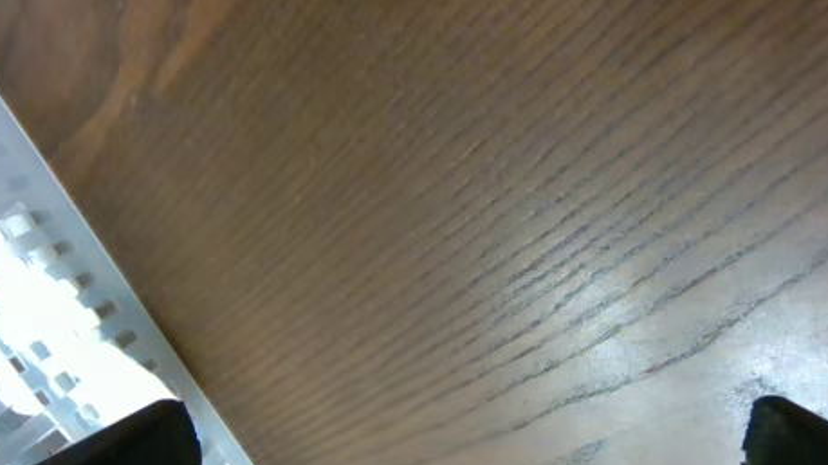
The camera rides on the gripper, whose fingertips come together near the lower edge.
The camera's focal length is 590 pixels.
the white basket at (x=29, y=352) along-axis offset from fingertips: 9.0 cm
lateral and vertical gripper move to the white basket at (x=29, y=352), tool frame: 14.7 cm left; 4.7 cm down
